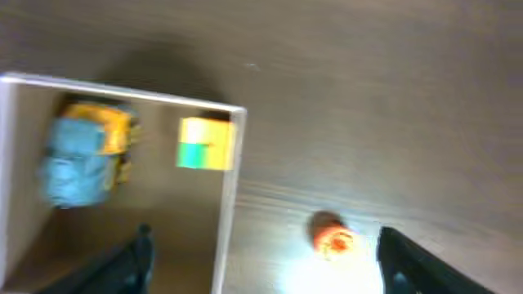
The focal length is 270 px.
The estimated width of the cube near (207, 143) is 6 centimeters.
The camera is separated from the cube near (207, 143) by 27 centimeters.
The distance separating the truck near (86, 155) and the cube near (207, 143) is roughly 11 centimeters.
